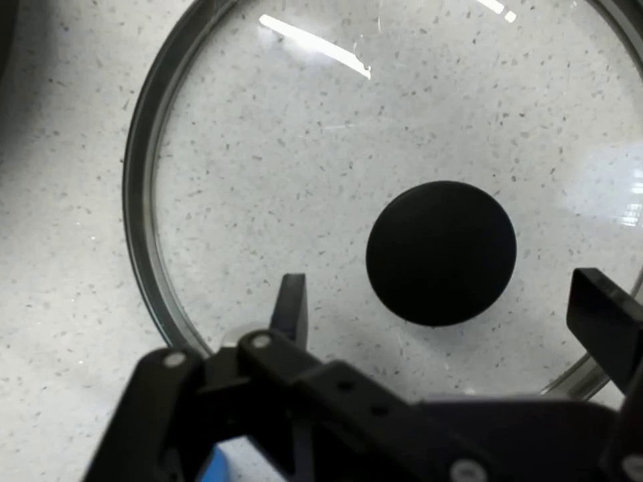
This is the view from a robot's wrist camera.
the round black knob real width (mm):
58
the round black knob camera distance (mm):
185
